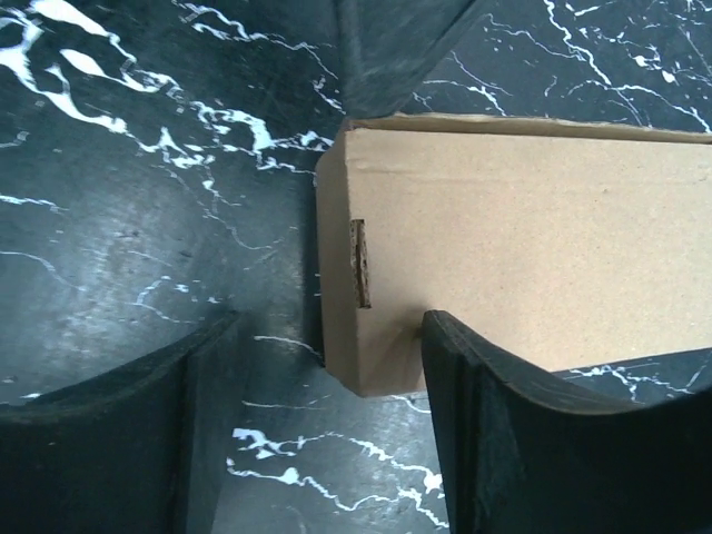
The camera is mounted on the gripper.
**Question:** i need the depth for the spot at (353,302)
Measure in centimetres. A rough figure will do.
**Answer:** 15 cm.

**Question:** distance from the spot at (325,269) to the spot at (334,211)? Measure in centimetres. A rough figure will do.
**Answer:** 3 cm.

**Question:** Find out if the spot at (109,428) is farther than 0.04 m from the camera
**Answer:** Yes.

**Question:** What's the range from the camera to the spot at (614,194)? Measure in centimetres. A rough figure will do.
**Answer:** 18 cm.

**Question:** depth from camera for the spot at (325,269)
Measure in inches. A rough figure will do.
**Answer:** 7 in.

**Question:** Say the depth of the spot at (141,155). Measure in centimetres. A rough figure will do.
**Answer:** 18 cm.

